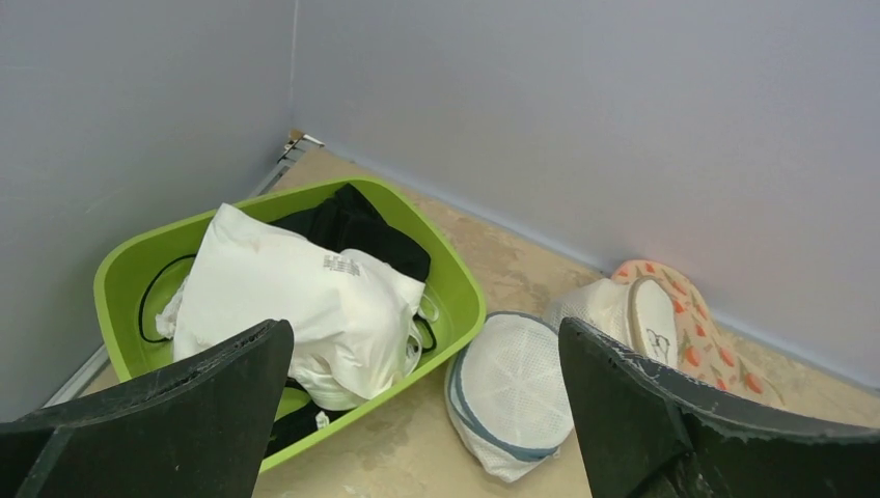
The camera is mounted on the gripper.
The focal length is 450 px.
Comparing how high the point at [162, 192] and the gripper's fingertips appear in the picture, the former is higher.
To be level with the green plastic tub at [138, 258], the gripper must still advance 8.3 inches.
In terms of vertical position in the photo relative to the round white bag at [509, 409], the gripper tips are further up.
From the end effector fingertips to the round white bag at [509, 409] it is 15.5 inches.
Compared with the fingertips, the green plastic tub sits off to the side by 11.8 inches to the left.
